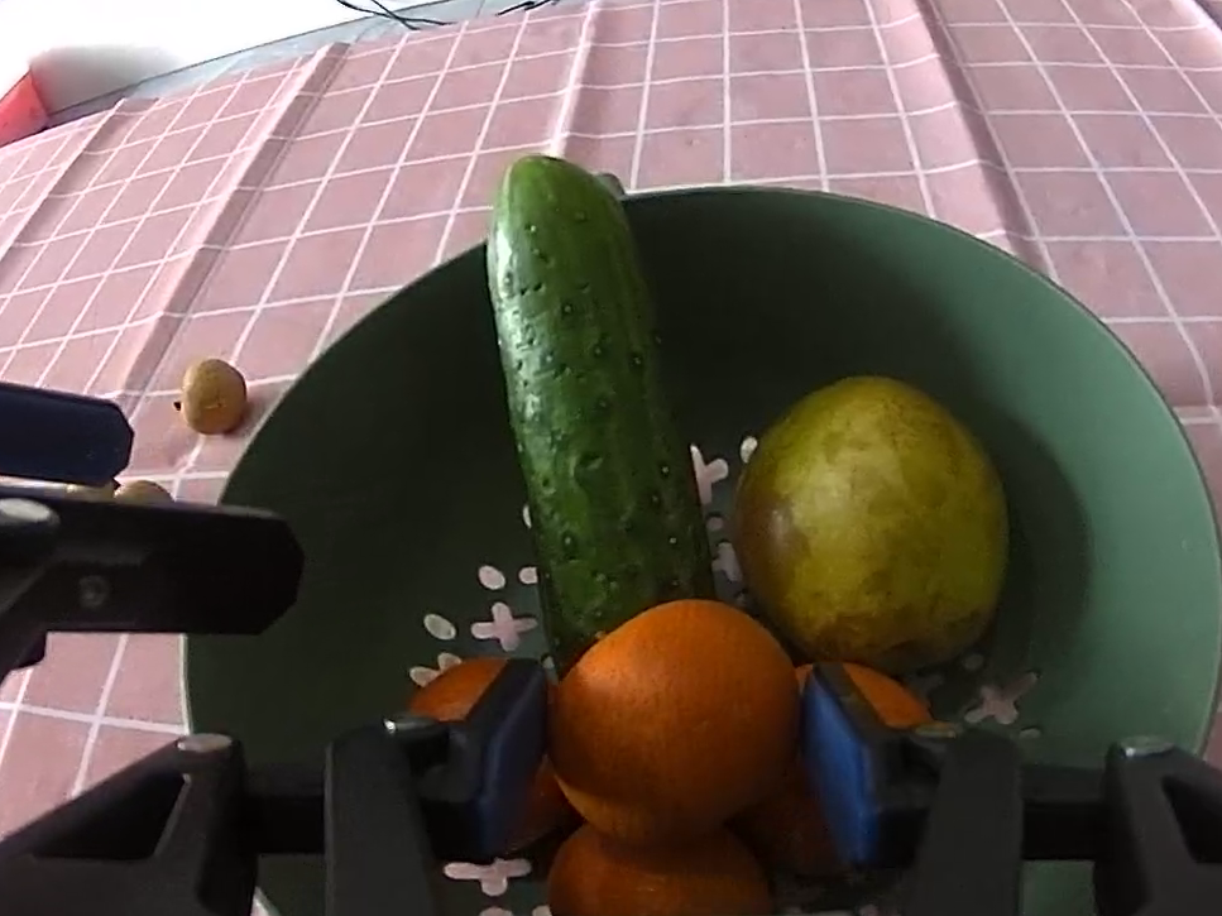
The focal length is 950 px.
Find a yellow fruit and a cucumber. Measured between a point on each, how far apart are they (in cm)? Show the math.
Yellow fruit: at (870, 506), depth ~ 18.7 cm
Cucumber: at (611, 483), depth ~ 19.3 cm
Difference across the image ~ 5.2 cm
Depth difference = 19.3 - 18.7 = 0.6 cm
Straight-line distance = sqrt(difference across the image**2 + depth difference**2) = sqrt(5.2**2 + 0.6**2) = 5.2 cm
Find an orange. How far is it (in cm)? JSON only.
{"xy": [674, 723], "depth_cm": 12.6}
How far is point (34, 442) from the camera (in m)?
0.156
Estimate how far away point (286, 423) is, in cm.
19.8
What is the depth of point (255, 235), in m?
0.395
